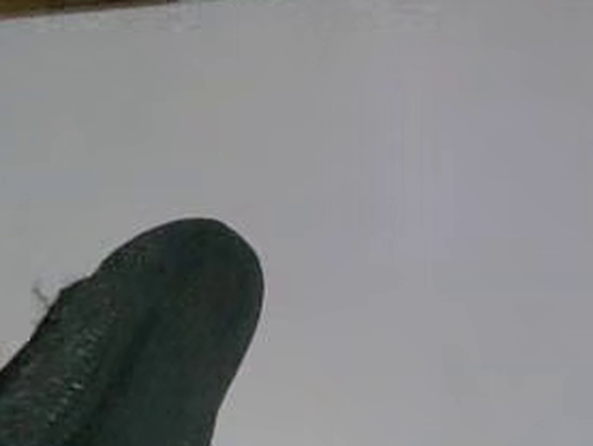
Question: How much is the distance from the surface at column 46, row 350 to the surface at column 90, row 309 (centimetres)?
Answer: It's about 0.6 cm.

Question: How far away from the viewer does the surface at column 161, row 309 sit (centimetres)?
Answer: I'd estimate 7.9 cm.

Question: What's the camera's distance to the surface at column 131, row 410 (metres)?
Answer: Somewhere near 0.072 m.

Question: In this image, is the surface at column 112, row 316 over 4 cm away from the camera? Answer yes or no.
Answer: yes

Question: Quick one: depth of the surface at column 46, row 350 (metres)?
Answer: Its depth is about 0.073 m.

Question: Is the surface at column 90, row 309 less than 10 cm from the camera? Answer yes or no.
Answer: yes

